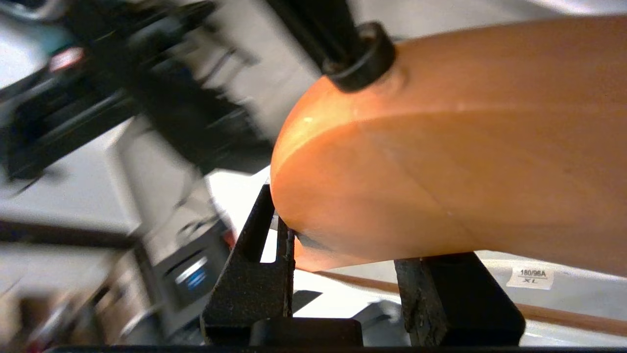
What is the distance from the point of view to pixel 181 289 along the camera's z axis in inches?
18.59

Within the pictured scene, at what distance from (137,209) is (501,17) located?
1.575 m

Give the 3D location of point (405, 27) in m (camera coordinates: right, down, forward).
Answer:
(0.297, -0.482, 1.034)

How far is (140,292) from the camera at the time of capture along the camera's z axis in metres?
1.248

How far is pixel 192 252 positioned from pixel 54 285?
1.131 metres

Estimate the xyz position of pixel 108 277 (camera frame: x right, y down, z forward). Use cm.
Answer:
(-88.9, 44.3, 134.1)

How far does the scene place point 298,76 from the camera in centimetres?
124.9

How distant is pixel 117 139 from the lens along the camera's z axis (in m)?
1.587

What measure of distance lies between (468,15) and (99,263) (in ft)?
5.380

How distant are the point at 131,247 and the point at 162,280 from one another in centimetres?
104.5

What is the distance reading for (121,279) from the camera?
1.304m

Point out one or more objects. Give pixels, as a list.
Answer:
- wooden hanger (441, 161)
- small size label (531, 277)
- black collar (362, 59)

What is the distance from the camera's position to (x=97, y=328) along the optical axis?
1.253 metres

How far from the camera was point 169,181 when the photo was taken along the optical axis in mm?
1399

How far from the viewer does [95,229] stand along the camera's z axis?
122.3cm
